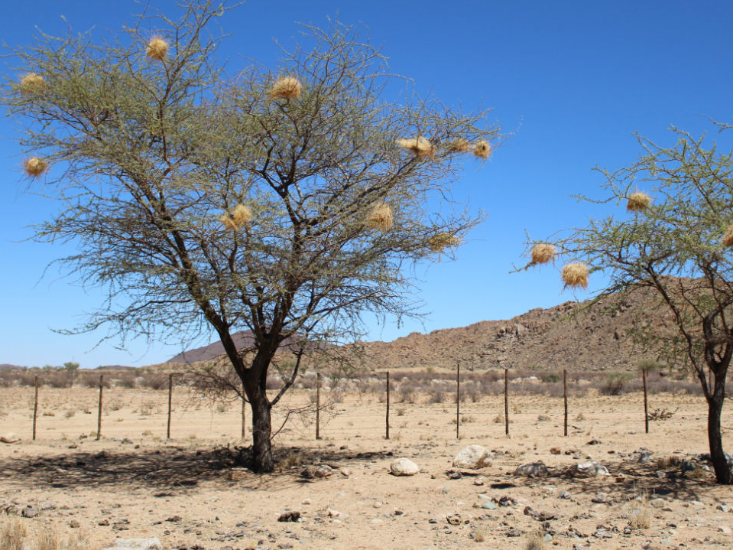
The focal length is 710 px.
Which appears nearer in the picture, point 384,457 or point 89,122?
point 89,122

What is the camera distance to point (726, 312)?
47.9 ft

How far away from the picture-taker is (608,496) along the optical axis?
11.4 metres

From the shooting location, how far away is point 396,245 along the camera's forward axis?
1430 cm

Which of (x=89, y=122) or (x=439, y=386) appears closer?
(x=89, y=122)

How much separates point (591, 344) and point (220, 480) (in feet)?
217

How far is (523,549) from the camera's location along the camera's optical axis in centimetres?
851

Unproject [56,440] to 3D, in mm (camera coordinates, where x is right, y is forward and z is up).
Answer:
(-8391, 19739, -4490)

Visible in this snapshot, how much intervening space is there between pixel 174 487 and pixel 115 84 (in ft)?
24.7

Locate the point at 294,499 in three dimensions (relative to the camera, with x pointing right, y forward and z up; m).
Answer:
(-1.20, 12.01, -3.76)

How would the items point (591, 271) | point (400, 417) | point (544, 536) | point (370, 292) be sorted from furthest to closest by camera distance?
point (400, 417), point (370, 292), point (591, 271), point (544, 536)

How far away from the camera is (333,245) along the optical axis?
44.6 feet

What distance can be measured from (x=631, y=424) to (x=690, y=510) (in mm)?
13765

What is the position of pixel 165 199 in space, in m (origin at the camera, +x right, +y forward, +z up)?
(-3.75, 13.45, 1.42)

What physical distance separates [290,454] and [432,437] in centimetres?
601

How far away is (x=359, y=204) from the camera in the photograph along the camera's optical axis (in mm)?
14062

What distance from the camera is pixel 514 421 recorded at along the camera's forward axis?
2544 cm

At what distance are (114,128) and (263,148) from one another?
9.05 feet

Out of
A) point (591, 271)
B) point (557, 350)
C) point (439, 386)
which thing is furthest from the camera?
point (557, 350)

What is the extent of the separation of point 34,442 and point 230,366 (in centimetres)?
601

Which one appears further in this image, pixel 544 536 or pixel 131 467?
pixel 131 467

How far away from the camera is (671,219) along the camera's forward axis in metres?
11.7

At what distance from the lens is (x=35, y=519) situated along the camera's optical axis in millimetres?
10209
